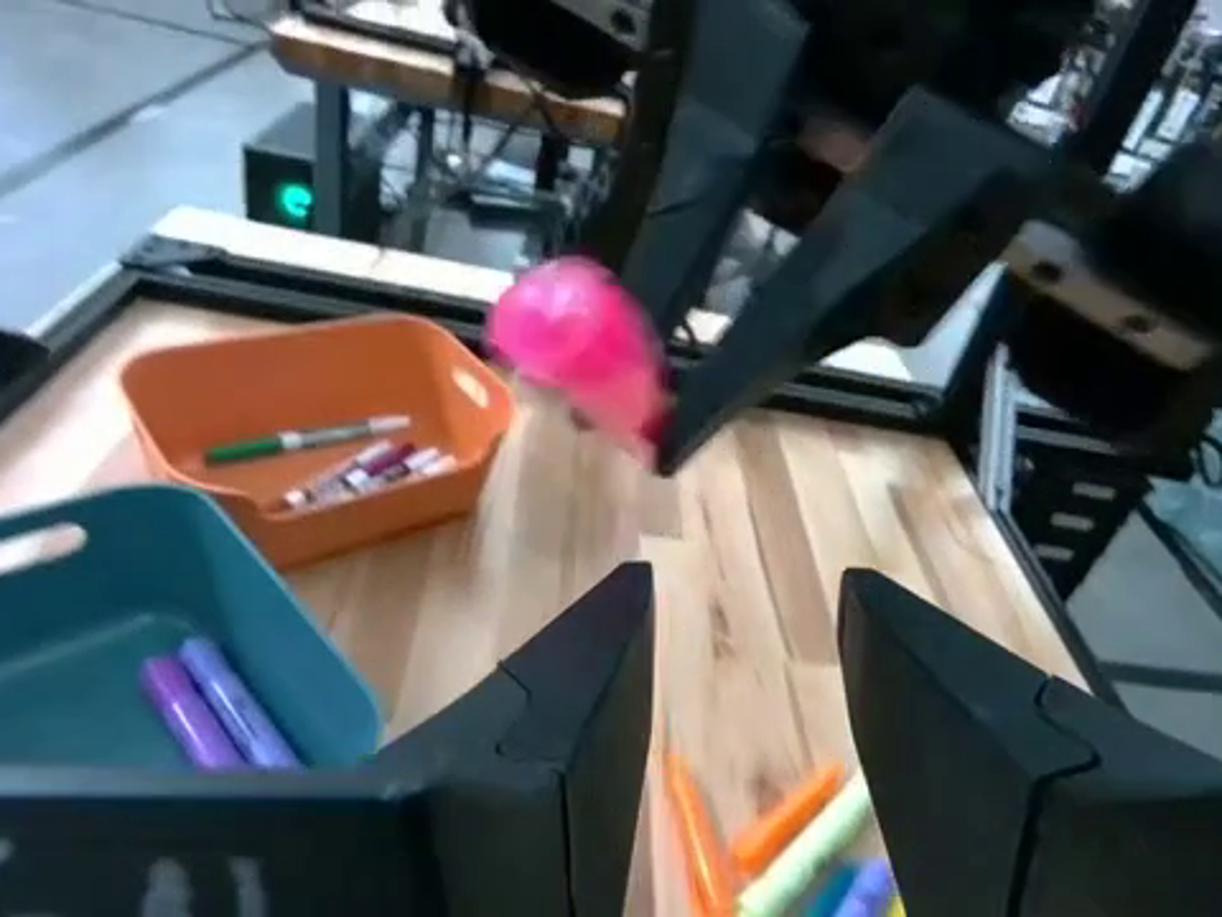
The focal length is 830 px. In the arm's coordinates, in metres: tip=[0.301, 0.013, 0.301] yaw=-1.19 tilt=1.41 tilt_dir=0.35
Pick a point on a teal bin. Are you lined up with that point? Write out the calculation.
Teal bin: at (47, 612)
Where the gripper would land, going straight down: below the image
Gap right in the image ≈ -0.272 m
Gap up in the image ≈ 0.214 m
Image right, in the arm's axes = (cos(yaw), sin(yaw)) = (cos(-1.19), sin(-1.19)) = (0.372, -0.928)
Image up, in the arm's axes = (-sin(yaw), cos(yaw)) = (0.928, 0.372)
Move = gap right × image right + gap up × image up = -0.272 × (0.372, -0.928) + 0.214 × (0.928, 0.372) = (0.097, 0.332) m
New position = tip + move = (0.301, 0.013) + (0.097, 0.332) = (0.398, 0.345) m
Distance to move = √(0.097² + 0.332²) = 0.346 m
Lined up (within 0.02 m)? 0.346 ≥ 0.02, so no
